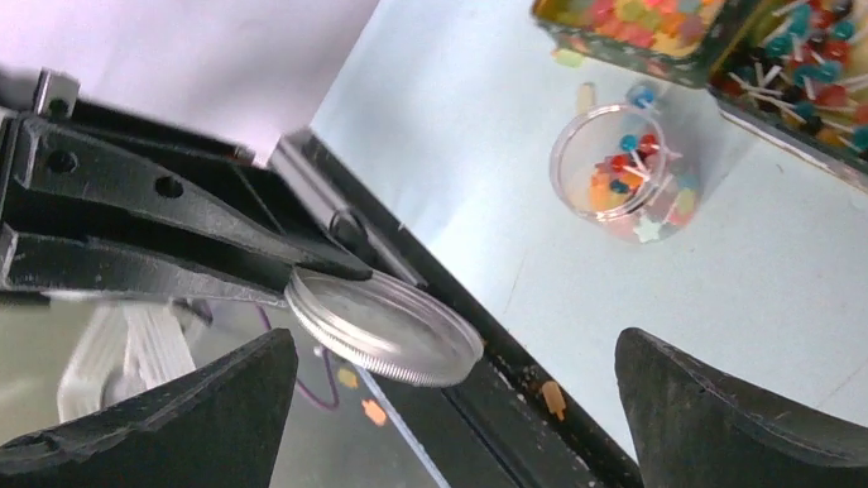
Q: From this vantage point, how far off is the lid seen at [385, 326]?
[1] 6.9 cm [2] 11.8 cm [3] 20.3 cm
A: 3
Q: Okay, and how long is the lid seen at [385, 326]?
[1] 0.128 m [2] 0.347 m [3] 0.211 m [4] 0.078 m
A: 4
